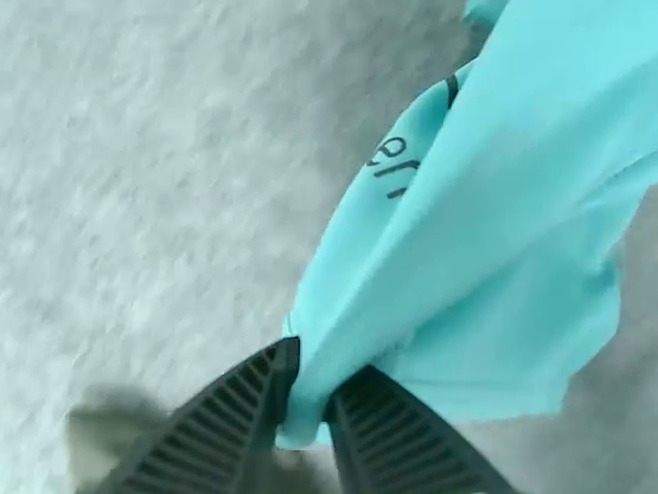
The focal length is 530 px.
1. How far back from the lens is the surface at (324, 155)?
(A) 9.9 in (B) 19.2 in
A
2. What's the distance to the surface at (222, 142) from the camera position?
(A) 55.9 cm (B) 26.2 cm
B
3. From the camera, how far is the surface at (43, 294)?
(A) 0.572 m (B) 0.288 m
B
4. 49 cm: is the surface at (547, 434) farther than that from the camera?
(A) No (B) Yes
A
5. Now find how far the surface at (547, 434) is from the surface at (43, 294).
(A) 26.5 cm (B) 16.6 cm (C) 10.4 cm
A
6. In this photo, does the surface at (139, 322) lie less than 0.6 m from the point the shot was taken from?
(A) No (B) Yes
B
